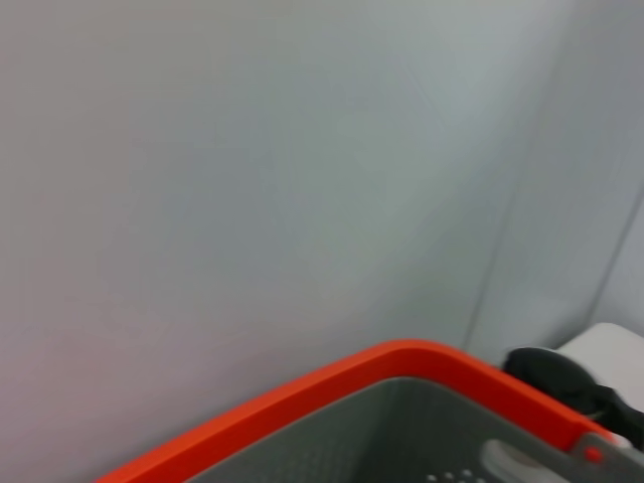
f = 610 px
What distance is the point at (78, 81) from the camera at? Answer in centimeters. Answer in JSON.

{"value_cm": 22.2}

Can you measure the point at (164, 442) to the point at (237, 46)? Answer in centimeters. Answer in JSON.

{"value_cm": 21.5}

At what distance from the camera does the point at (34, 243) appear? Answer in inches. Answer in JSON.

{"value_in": 9.4}

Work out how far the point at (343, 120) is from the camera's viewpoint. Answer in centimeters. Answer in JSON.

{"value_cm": 32.3}

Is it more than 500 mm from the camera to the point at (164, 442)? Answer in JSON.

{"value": false}

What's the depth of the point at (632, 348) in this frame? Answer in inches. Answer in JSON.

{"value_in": 30.2}

